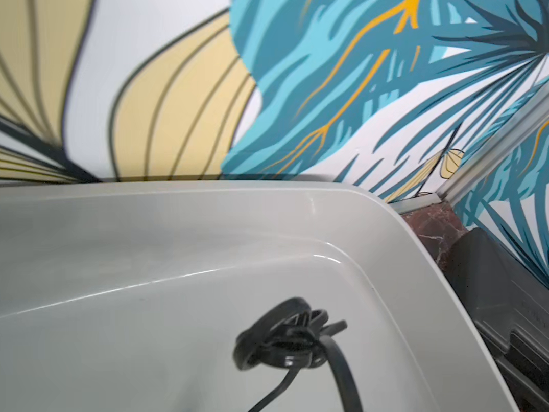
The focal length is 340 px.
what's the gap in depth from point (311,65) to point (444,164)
28.6 centimetres.

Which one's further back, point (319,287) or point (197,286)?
Point (319,287).

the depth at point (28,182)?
22.8 centimetres.

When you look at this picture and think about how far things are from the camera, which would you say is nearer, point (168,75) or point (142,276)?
Point (168,75).

